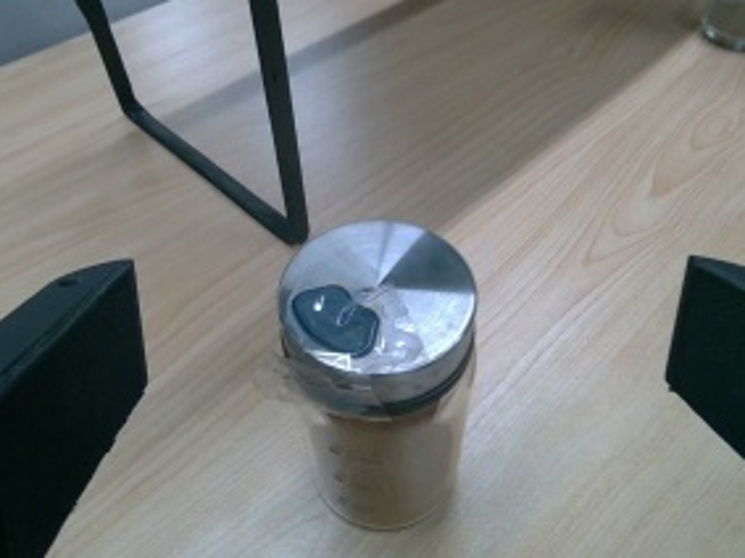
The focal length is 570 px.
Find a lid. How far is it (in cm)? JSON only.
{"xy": [398, 351], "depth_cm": 16.5}
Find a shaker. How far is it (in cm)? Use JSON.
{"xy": [398, 290], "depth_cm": 17.9}
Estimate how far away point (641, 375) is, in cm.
29.3
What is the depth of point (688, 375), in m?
0.09
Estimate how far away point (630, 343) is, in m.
0.30
